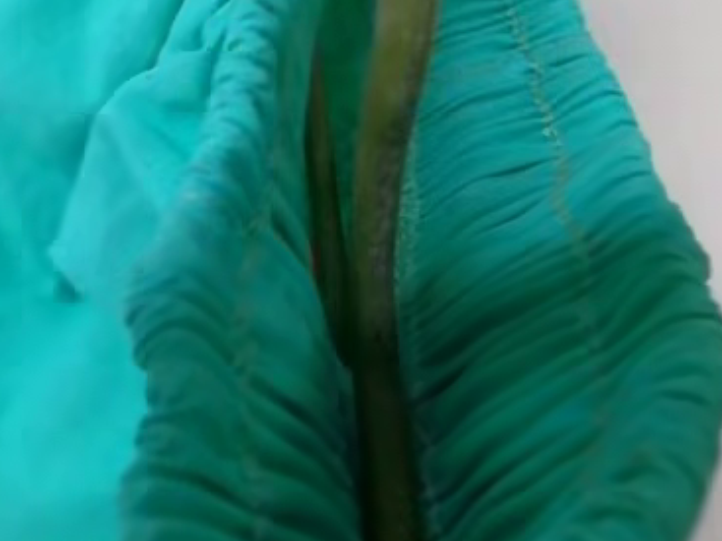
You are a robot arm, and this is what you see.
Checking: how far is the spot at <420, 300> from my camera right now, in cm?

Its depth is about 9.1cm.

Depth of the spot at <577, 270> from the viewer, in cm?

8.6cm or so.

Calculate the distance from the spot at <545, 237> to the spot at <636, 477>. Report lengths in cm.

Around 2.8cm.

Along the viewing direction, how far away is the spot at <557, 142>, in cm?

The spot at <557, 142> sits about 9.7cm away.

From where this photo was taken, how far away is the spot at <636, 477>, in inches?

Around 2.9in.

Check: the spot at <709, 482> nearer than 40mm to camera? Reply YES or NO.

NO.

